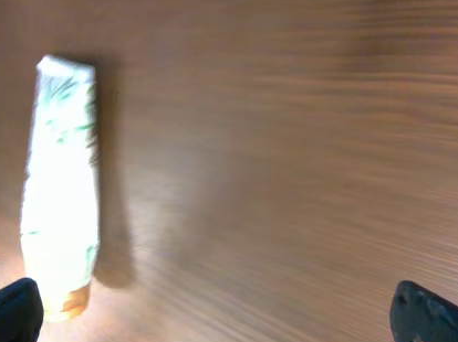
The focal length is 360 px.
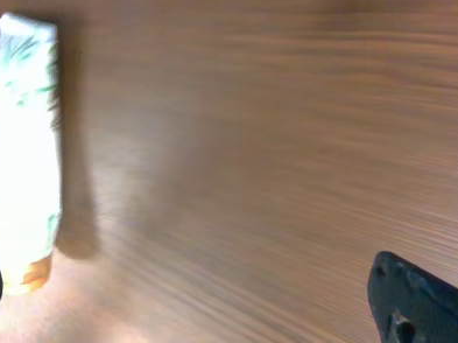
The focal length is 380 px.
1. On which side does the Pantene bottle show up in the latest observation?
left
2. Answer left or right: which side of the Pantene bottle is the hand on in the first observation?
right
